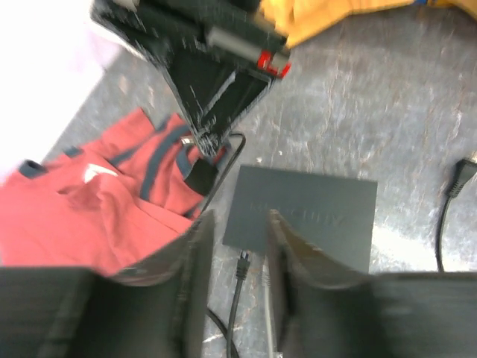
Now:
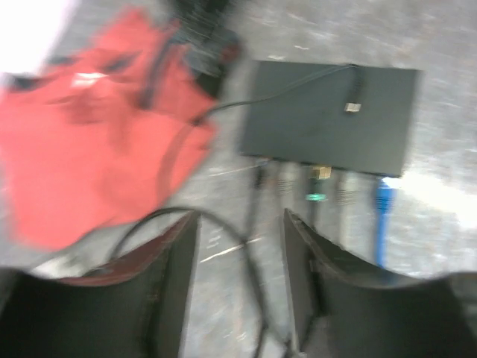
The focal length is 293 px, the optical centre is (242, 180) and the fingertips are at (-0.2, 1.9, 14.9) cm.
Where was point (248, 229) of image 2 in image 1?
[231, 317]
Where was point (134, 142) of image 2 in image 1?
[129, 231]
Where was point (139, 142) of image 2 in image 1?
[133, 232]
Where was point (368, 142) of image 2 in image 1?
[337, 242]
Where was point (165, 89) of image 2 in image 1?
[159, 184]
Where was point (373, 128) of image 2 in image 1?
[341, 230]
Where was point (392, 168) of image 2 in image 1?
[361, 266]
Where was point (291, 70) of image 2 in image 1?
[270, 174]
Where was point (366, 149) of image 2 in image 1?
[336, 248]
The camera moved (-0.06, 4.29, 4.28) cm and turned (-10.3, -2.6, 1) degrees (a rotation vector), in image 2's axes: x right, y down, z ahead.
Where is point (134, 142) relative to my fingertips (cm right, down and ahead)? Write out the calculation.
In image 1: (129, 231)
Lens distortion: small
Corrected for the turn = (129, 231) rotated by (10.3, 2.6, -1) degrees = (146, 179)
Shift in y = 179 - 142 = 37 px
Pixels from centre = 179 - 180 = -1 px
Depth = (focal length * move down - pixels from centre * move ahead) / shift = (293 * 4.29 - (-1) * 4.28) / 37 = (1256.97 - (-4.28)) / 37 = 1261.25 / 37 = 34.1 cm
Right of the camera: about -12.7 cm
Down from the camera: about -4.5 cm
From the fingertips = (right, down, depth) - fingertips = (-12.7, -4.5, 34.1) - (-0.2, 1.9, 14.9) = (-12.5, -6.4, 19.2) cm
Would the fingertips close on that exact spot? no
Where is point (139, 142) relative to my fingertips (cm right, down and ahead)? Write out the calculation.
In image 1: (133, 232)
Lens distortion: small
Corrected for the turn = (133, 232) rotated by (10.3, 2.6, -1) degrees = (150, 180)
Shift in y = 180 - 142 = 38 px
Pixels from centre = 180 - 180 = 0 px
Depth = (focal length * move down - pixels from centre * move ahead) / shift = (293 * 4.29 - 0 * 4.28) / 38 = (1256.97 - 0) / 38 = 1256.97 / 38 = 33.1 cm
Right of the camera = (x - centre x) * depth / focal length = (139 - 242) * 33.1 / 293 = -11.6 cm
Down from the camera = (y - centre y) * depth / focal length = (142 - 180) * 33.1 / 293 = -4.3 cm
From the fingertips = (right, down, depth) - fingertips = (-11.6, -4.3, 33.1) - (-0.2, 1.9, 14.9) = (-11.4, -6.2, 18.2) cm
Would the fingertips close on that exact spot? no
